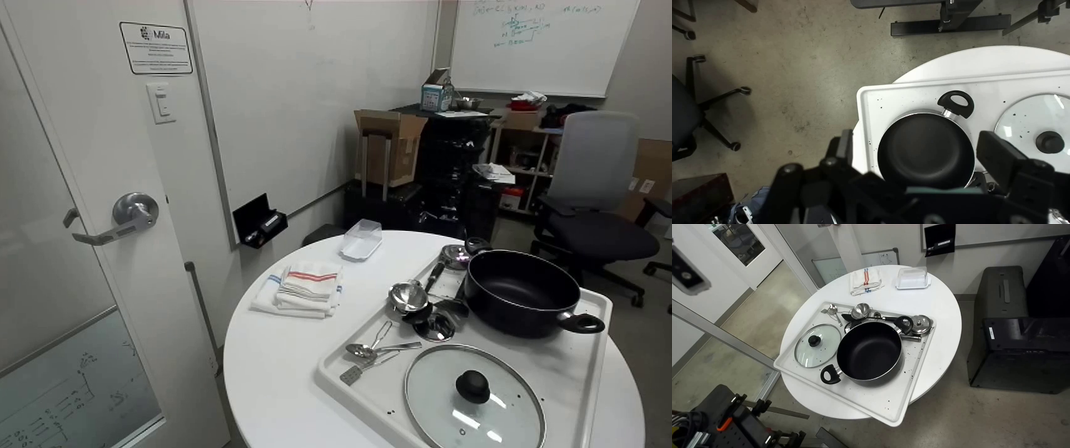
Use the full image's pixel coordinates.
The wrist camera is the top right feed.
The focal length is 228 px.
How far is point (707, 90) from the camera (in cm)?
189.1
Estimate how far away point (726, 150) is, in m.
1.972
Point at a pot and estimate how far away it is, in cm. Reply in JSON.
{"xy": [925, 140], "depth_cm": 69.9}
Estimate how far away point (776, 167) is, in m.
1.895
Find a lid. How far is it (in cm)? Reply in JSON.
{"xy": [1023, 121], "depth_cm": 62.9}
